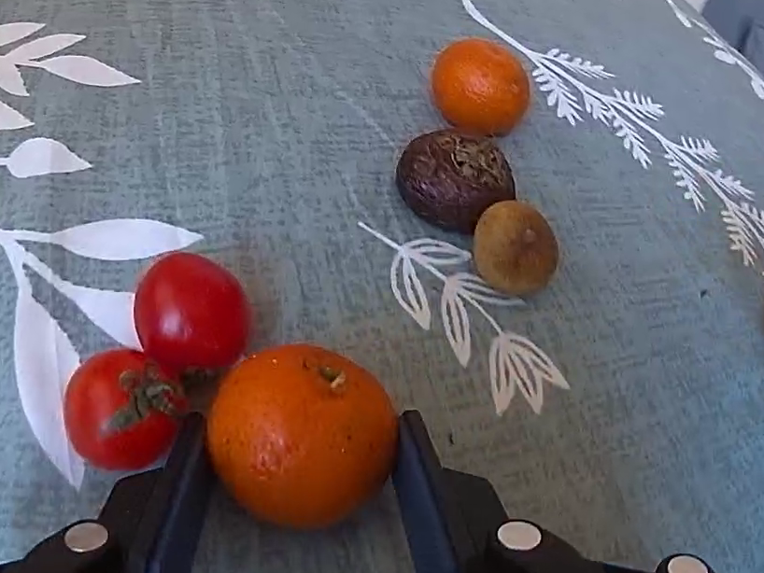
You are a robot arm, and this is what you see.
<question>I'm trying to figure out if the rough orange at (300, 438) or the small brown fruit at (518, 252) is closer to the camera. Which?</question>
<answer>rough orange</answer>
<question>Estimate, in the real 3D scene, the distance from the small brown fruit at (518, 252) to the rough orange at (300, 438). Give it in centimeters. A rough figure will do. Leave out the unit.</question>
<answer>9</answer>
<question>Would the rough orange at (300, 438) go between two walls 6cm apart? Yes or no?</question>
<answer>yes</answer>
